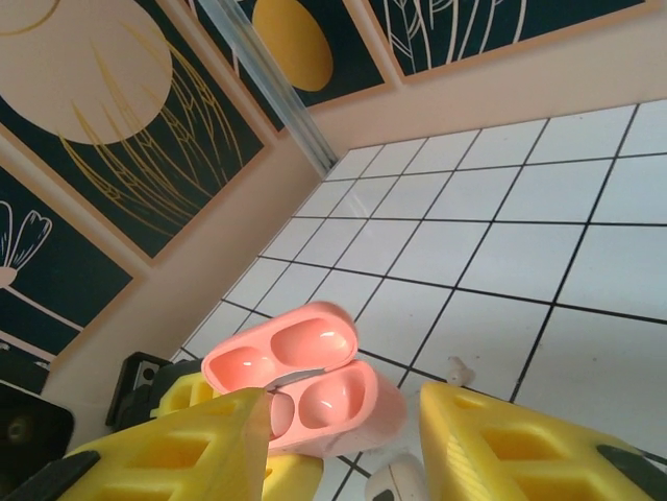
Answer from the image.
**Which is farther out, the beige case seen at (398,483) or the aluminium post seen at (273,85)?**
aluminium post

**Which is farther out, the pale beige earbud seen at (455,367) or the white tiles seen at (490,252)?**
white tiles

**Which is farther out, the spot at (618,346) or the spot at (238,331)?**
spot at (238,331)

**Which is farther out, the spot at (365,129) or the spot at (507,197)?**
spot at (365,129)

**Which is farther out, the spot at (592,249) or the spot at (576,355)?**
spot at (592,249)

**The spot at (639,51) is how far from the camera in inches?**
17.4

